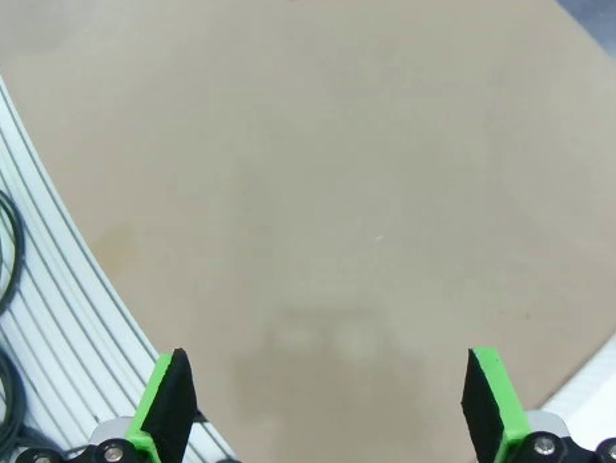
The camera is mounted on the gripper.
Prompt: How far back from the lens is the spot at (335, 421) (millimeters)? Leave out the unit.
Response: 413

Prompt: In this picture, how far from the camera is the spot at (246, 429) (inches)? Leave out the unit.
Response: 16.3

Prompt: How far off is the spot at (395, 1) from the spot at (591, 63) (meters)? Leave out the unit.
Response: 0.241

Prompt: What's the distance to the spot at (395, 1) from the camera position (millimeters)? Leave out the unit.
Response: 494

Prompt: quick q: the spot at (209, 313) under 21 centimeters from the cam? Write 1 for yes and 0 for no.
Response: 0

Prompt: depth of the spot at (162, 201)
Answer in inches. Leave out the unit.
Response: 18.1

